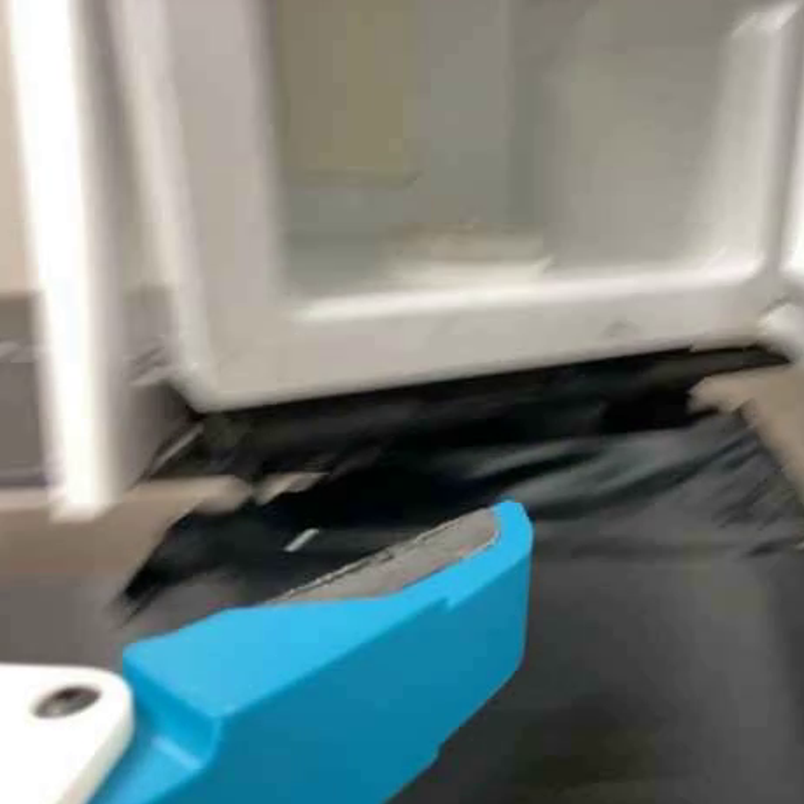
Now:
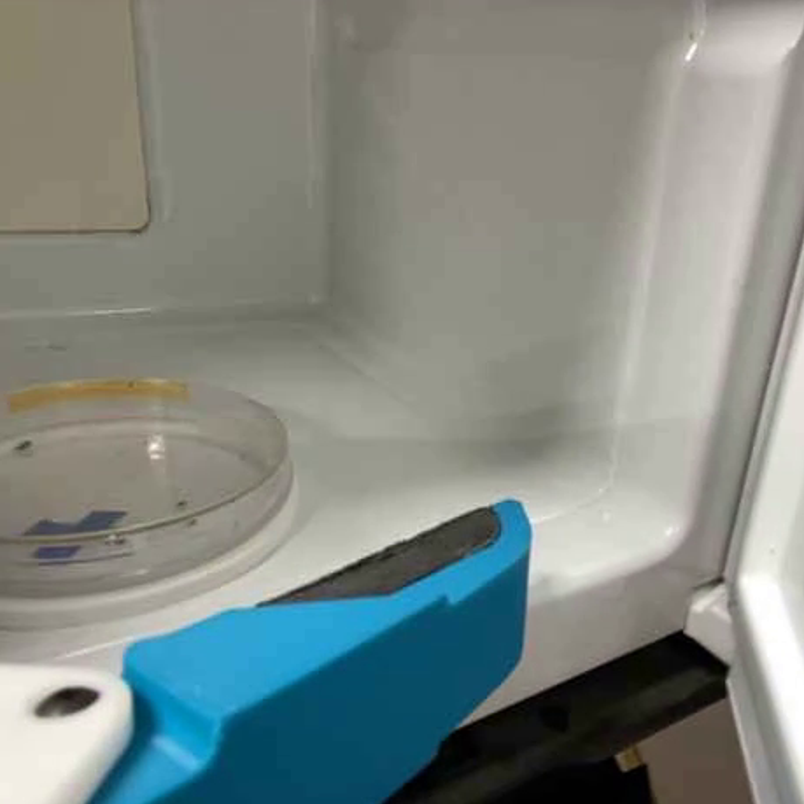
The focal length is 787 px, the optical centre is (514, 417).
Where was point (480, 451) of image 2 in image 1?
[622, 260]
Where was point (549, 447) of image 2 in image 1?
[664, 246]
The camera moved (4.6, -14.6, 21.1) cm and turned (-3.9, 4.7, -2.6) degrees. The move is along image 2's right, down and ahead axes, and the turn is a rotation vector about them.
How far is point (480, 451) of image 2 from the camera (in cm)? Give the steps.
In image 1: (622, 260)
Lens distortion: small
Without the rotation = (622, 260) rotated by (3.9, -4.7, 2.6) degrees = (566, 209)
Disparity in y = 209 − 451 = -242 px
Pixels from centre = 209 − 417 = -208 px
Depth = (focal length × move down − pixels from centre × move ahead) / disparity = (787 × (-14.6) − (-208) × 21.1) / (-242) = (-11490.2 − (-4388.8)) / (-242) = -7101.4 / (-242) = 29.3 cm
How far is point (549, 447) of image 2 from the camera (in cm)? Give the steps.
In image 1: (664, 246)
Lens distortion: small
Without the rotation = (664, 246) rotated by (3.9, -4.7, 2.6) degrees = (609, 197)
Disparity in y = 197 − 447 = -250 px
Pixels from centre = 197 − 417 = -220 px
Depth = (focal length × move down − pixels from centre × move ahead) / disparity = (787 × (-14.6) − (-220) × 21.1) / (-250) = (-11490.2 − (-4642)) / (-250) = -6848.2 / (-250) = 27.4 cm
